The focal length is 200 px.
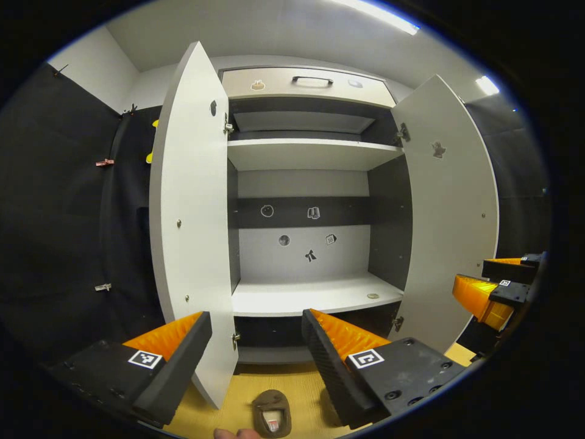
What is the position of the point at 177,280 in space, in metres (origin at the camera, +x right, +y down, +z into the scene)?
(-0.111, 0.070, 0.160)

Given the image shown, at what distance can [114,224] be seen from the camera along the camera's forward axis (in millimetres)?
663

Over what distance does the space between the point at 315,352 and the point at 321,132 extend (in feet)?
2.48

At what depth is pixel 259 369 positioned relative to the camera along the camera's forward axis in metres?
0.48

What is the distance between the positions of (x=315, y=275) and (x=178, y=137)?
66.8cm

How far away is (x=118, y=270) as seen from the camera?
0.66m

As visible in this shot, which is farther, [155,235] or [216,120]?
[216,120]

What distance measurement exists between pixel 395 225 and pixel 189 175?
56.6 cm

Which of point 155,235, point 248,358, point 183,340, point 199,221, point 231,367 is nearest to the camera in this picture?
point 183,340

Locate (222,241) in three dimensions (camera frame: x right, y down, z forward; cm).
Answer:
(-13.2, 4.8, 34.9)

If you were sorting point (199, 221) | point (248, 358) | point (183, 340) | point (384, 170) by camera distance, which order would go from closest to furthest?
1. point (183, 340)
2. point (199, 221)
3. point (248, 358)
4. point (384, 170)

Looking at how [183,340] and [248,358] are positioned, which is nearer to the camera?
[183,340]

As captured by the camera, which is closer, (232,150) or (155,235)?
(155,235)

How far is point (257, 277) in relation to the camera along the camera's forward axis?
0.67m

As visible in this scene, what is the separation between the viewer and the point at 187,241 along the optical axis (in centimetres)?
19.1

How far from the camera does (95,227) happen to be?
568mm

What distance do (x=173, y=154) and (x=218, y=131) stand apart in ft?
0.66

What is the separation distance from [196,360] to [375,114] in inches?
28.10

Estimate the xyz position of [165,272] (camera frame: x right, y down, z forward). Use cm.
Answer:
(-10.9, 5.4, 13.8)

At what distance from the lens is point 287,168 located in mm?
686

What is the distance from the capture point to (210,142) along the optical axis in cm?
27.6

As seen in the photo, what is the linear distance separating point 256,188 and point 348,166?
348mm

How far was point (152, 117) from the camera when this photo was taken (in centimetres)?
75.0
